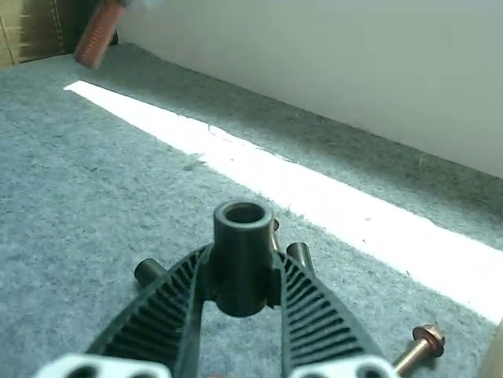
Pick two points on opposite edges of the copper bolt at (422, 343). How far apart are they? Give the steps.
Physical size ≈ 3.1 cm
Opposite edges: (399, 356), (441, 334)
Size in the image = sqrt((441 - 399)^2 + (356 - 334)^2) = 47 px
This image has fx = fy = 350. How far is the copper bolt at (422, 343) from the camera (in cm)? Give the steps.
Distance from the camera = focal length * physical size / size in the image = 350 * 3.1 / 47 = 23.1 cm
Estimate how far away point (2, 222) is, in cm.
29.2
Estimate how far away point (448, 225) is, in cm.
33.5
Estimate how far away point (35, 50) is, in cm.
61.5
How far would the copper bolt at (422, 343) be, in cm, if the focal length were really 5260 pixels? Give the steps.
Distance from the camera = focal length * physical size / size in the image = 5260 * 3.1 / 47 = 346.9 cm
